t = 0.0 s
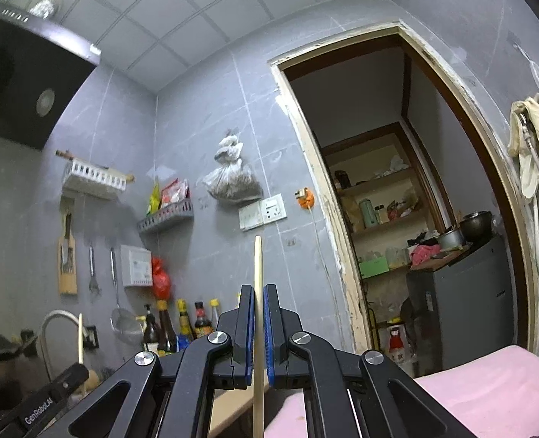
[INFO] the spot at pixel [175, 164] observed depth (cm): 105.4
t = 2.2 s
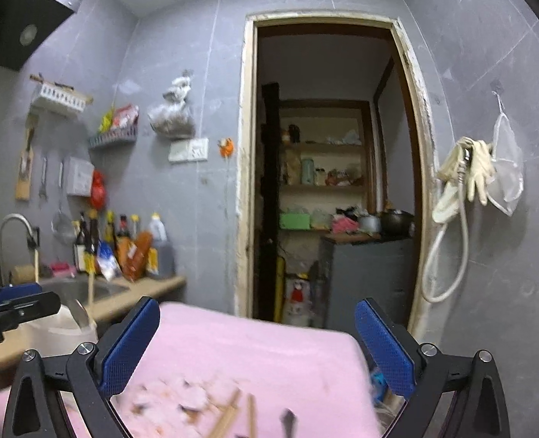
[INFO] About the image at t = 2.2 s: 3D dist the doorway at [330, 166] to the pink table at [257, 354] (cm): 194.3
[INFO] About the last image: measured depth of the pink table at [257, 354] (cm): 37.3
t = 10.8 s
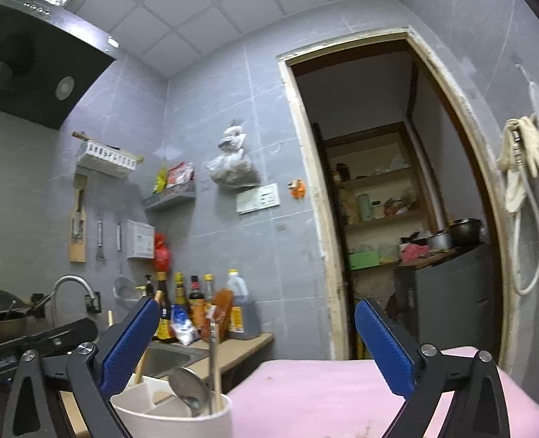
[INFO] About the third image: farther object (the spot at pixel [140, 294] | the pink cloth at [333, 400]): spot at pixel [140, 294]
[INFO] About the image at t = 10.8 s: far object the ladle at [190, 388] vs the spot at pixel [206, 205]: spot at pixel [206, 205]
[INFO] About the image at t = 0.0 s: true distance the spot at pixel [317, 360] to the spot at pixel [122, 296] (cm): 90.6
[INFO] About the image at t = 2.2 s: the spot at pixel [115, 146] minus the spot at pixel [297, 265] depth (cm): -112.0
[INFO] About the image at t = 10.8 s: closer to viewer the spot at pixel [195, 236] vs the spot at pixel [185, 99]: spot at pixel [195, 236]
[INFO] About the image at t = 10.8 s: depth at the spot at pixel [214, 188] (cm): 98.7
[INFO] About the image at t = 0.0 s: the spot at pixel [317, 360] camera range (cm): 6.6
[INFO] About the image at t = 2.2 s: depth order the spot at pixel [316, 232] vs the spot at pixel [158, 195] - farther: spot at pixel [316, 232]
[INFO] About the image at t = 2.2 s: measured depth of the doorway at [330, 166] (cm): 208.1
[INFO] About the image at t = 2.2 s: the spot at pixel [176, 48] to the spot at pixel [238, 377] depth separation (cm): 58.2
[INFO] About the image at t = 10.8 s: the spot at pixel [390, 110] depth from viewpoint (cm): 184.5
